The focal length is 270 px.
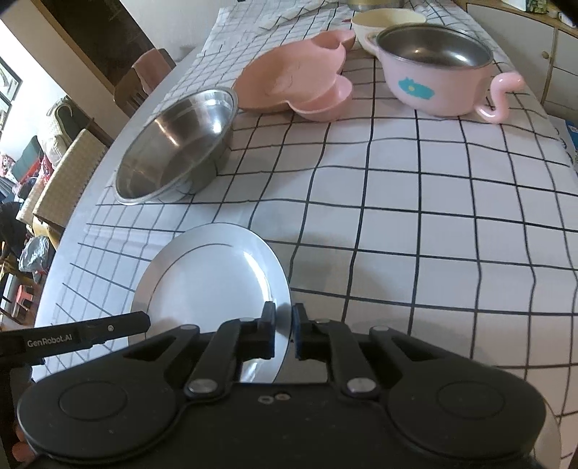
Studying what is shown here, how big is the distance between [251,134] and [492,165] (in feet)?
0.894

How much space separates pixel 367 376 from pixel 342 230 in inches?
6.42

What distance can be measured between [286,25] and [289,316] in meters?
0.671

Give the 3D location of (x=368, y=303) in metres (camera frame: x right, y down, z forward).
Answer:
(0.059, 0.041, 0.182)

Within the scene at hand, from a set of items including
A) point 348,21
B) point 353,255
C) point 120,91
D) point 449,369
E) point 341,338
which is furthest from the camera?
point 120,91

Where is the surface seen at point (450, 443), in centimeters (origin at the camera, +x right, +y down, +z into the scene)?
(3.1, 3.7, 3.2)

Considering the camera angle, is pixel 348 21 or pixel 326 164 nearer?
pixel 326 164

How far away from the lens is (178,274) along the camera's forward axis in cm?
20.4

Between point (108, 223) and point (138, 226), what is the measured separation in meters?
0.091

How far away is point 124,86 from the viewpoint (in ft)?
2.676

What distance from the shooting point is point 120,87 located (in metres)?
0.797

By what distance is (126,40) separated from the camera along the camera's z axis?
6.812 ft

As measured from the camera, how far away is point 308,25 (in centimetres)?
44.9

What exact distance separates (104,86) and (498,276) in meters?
2.514

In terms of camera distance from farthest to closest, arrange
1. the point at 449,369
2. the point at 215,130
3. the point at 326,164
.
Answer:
1. the point at 215,130
2. the point at 326,164
3. the point at 449,369

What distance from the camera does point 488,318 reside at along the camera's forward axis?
0.469 ft

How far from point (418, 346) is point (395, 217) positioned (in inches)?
5.80

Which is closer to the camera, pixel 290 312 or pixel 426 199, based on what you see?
pixel 290 312

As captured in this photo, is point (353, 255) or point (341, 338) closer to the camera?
point (341, 338)

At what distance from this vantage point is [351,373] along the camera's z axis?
6.1cm

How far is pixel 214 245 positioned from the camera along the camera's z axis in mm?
197

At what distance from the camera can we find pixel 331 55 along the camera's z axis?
1.065 feet

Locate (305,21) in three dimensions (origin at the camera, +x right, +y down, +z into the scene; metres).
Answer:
(0.048, -0.539, 0.474)
